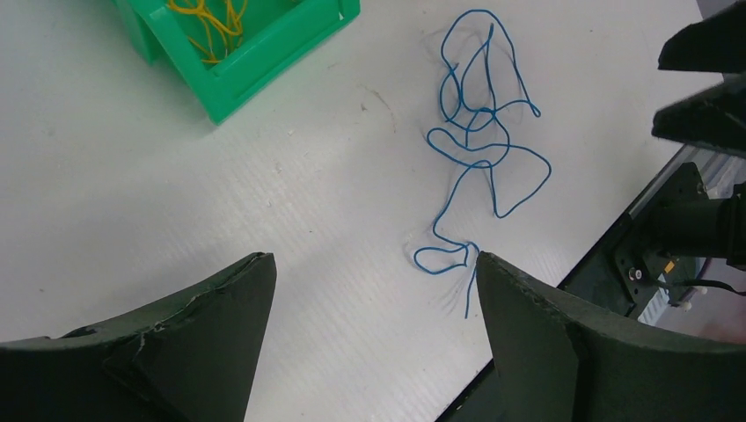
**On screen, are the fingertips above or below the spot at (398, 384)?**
above

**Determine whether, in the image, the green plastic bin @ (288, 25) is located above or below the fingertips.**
above

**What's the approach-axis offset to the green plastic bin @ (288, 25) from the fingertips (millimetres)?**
137 millimeters

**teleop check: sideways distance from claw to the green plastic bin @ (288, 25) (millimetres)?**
48 millimeters to the left

